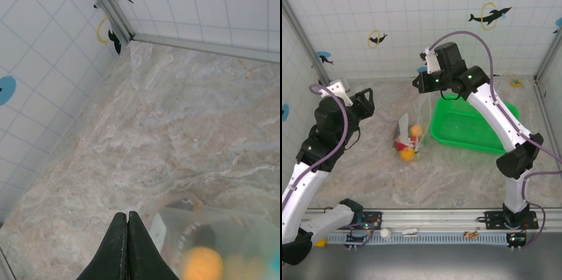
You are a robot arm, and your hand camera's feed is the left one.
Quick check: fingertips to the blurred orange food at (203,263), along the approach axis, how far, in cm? 12.3 centimeters
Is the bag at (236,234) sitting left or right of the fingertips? Right
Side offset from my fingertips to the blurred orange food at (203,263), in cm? 10.1 centimeters to the right
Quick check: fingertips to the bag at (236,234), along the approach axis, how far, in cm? 17.9 centimeters
